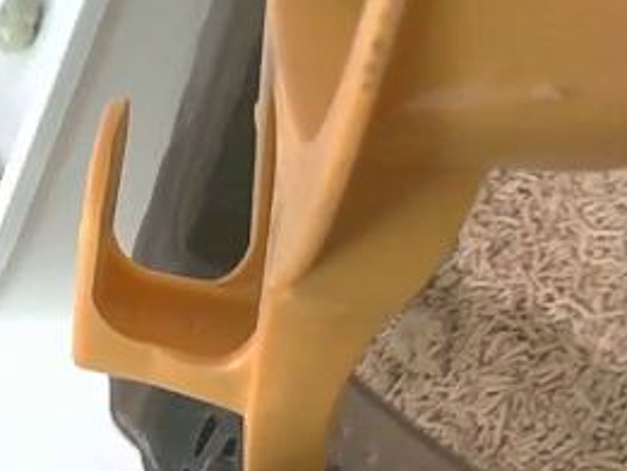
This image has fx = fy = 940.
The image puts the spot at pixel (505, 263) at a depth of 24.6 cm.
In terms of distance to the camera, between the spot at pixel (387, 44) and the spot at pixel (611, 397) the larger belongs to the spot at pixel (611, 397).
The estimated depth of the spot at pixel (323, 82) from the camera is 8.8 cm.
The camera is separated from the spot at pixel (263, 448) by 10.1 cm.
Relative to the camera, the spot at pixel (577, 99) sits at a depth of 7.0 cm.
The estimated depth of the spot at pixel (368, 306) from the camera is 9.0 cm.
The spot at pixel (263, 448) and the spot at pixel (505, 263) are 15.6 cm apart.
